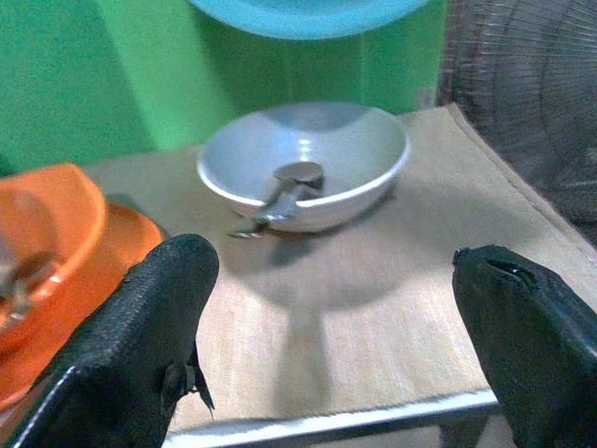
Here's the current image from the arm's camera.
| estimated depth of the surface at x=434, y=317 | 21.5 centimetres |
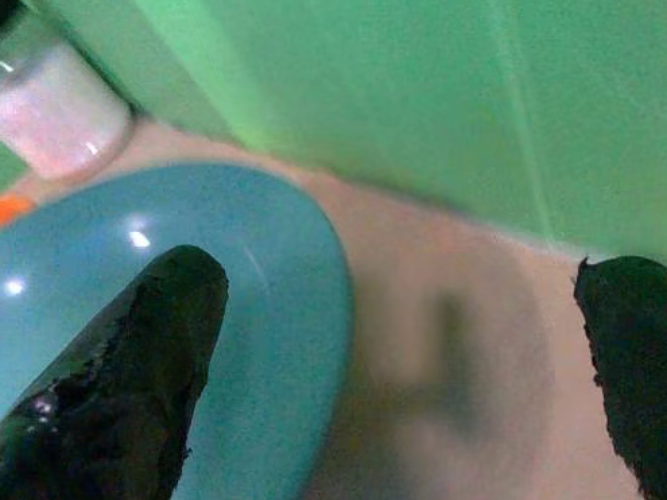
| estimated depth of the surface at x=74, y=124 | 41.9 centimetres |
